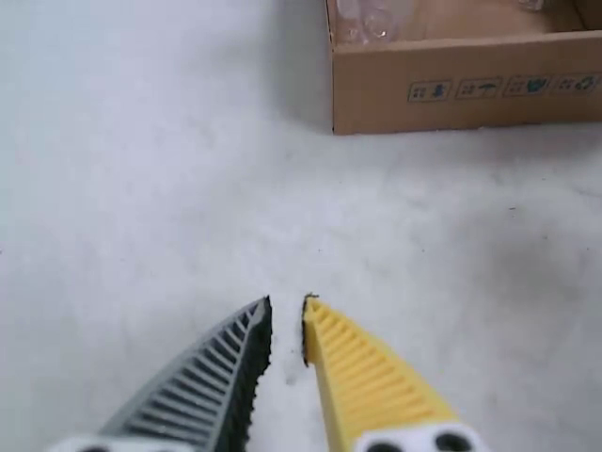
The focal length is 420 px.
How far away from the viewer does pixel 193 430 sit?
7.9 cm

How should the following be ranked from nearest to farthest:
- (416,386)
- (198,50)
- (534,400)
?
(416,386) < (534,400) < (198,50)

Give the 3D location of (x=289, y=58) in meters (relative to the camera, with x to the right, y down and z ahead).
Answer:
(-0.008, -0.102, 0.258)

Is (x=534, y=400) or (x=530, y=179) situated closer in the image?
(x=534, y=400)

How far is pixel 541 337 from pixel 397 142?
0.364ft

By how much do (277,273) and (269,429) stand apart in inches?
2.48

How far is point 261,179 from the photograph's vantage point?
216 millimetres

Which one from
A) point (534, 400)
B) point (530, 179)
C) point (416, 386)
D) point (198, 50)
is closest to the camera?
point (416, 386)

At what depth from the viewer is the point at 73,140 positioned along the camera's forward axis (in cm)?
23.7

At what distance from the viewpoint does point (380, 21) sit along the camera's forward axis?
0.26 metres

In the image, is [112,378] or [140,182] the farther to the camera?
[140,182]

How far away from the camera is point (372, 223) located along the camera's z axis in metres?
0.20

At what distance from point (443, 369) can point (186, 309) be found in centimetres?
10.9

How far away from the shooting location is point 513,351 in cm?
16.9

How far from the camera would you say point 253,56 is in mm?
261

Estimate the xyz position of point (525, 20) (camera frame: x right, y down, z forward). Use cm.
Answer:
(13.4, -12.4, 25.5)

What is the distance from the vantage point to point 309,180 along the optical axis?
0.21m

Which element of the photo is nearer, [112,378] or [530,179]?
[112,378]

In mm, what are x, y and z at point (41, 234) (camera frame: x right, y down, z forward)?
(-127, 3, 209)

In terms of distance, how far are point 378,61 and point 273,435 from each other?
15.9cm

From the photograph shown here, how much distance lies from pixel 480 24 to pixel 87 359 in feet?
0.91

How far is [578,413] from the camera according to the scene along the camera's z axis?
157 mm

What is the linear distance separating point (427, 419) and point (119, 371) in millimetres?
137
